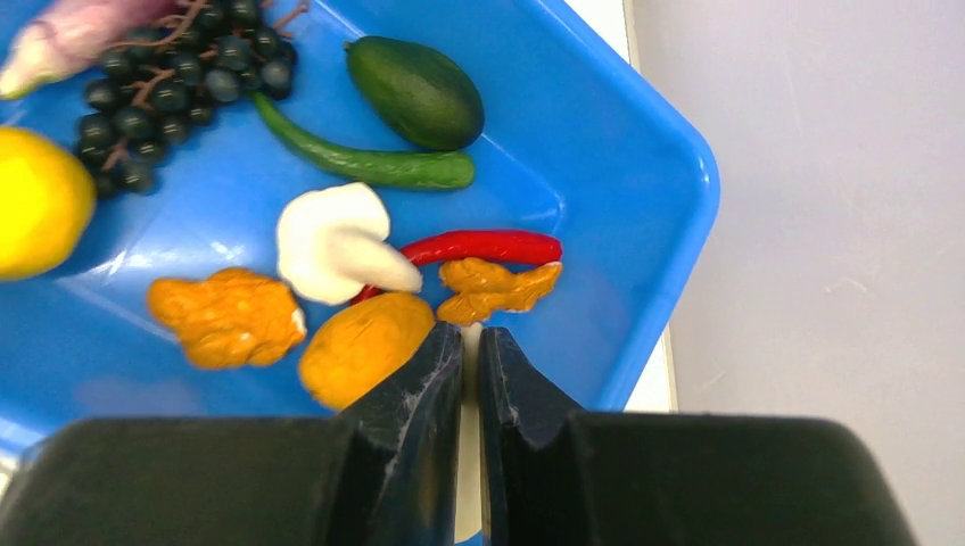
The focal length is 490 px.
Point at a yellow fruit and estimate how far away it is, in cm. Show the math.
Pixel: (35, 199)
Edge pixels: (48, 140), (48, 270)
Span in pixels = 270 - 140 = 130 px
Physical span ≈ 6.4 cm
Distance = focal length * physical span / span in pixels = 490 * 6.4 / 130 = 24.1 cm
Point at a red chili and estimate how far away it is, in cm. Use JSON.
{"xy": [483, 243], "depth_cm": 34.8}
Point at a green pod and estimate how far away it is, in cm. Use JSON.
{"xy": [365, 163], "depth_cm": 31.8}
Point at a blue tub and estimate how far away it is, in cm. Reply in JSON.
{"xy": [637, 137], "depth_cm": 31.3}
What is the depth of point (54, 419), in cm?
19.2
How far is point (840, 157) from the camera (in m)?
0.344
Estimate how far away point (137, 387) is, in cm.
24.8
